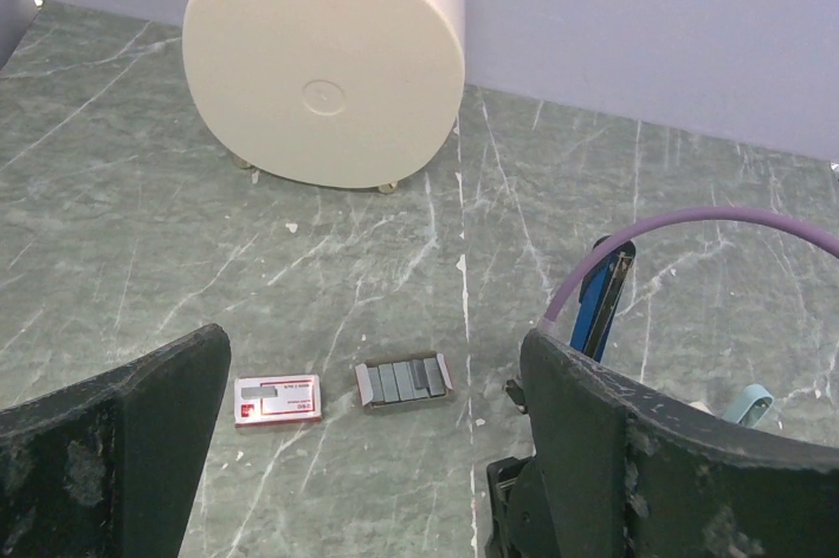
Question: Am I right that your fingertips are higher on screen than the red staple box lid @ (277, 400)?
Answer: yes

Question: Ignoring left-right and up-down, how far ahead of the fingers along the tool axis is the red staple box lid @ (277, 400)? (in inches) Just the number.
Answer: 4.0

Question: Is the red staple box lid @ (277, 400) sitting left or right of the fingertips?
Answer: left

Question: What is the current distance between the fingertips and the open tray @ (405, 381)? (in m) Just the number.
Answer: 0.313

